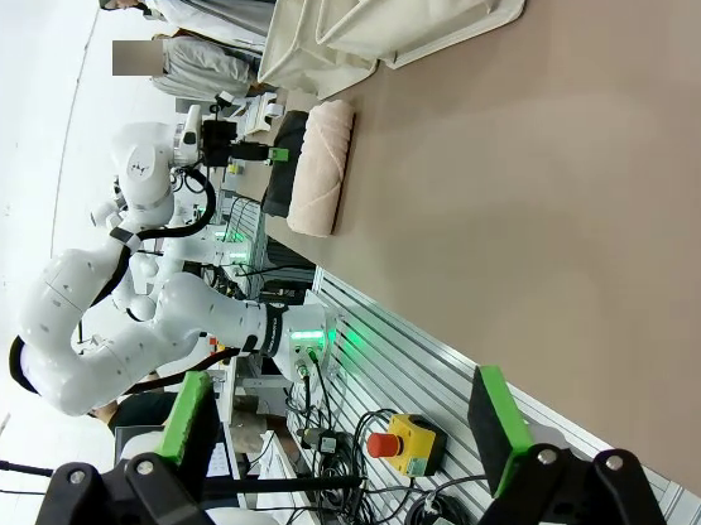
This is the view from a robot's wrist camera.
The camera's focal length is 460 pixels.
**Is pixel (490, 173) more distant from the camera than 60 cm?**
No

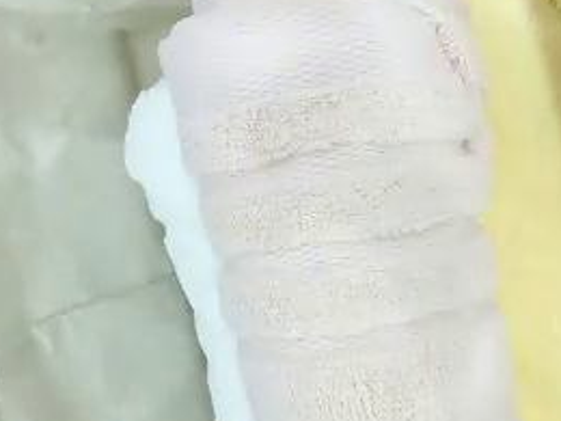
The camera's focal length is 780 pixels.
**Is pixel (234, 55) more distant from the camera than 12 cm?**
Yes

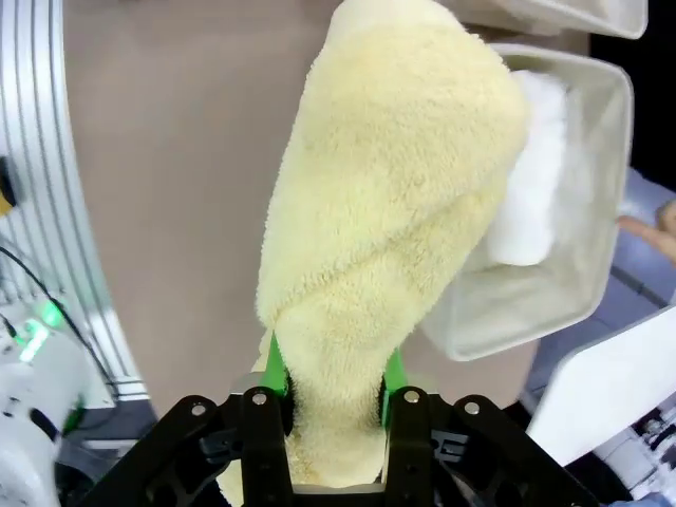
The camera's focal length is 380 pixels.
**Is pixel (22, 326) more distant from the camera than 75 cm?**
No

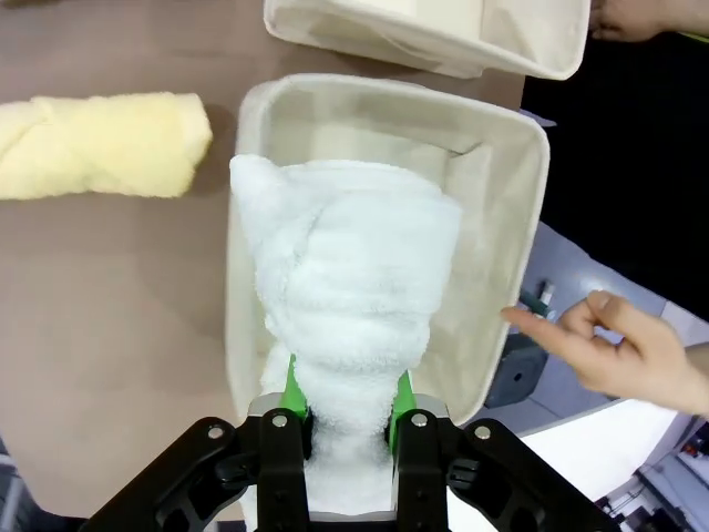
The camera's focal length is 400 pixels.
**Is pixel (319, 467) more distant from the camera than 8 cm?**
Yes

